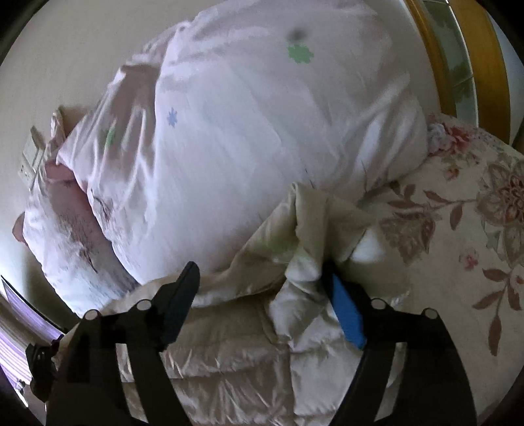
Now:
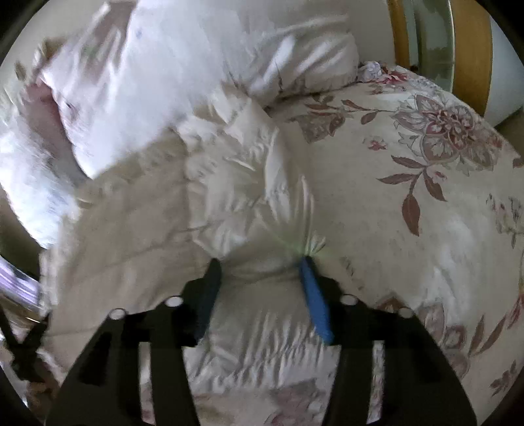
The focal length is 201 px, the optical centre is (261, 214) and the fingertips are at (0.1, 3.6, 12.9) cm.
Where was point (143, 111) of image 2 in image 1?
[198, 230]
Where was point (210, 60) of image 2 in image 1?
[284, 166]
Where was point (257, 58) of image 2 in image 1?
[342, 159]
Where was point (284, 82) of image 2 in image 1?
[369, 181]
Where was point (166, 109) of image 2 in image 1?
[229, 230]
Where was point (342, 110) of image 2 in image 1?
[429, 208]
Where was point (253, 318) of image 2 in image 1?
out of view
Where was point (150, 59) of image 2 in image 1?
[196, 157]
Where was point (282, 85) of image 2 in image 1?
[367, 186]
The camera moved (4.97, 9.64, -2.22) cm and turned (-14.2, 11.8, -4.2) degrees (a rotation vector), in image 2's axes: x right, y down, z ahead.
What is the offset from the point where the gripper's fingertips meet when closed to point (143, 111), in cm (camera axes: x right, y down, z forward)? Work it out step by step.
Same point in image 1: (198, 230)
Lens distortion: too large to triangulate
Depth by eye ≈ 20.5 cm
Right of the camera ≈ -15.5 cm
Down from the camera ≈ -13.4 cm
From the fingertips = (right, down, depth) - fingertips = (-15.5, -13.4, 20.5) - (0.1, 3.6, 12.9) = (-15.6, -17.0, 7.6) cm
Between the fingers? no
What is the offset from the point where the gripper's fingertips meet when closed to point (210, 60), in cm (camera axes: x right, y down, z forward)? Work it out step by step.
Same point in image 1: (284, 166)
Lens distortion: too large to triangulate
Depth by eye ≈ 17.6 cm
Right of the camera ≈ -5.9 cm
Down from the camera ≈ -17.6 cm
From the fingertips = (right, down, depth) - fingertips = (-5.9, -17.6, 17.6) - (0.1, 3.6, 12.9) = (-6.0, -21.2, 4.7) cm
Between the fingers? no
